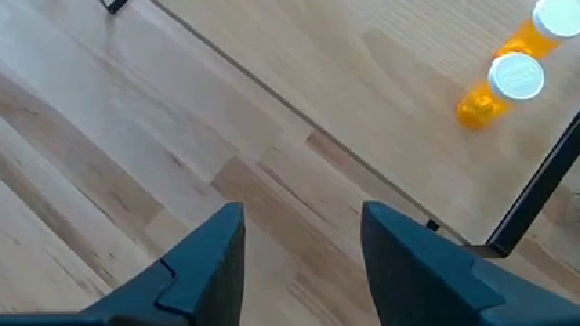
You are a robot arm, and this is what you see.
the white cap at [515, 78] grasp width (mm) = 28
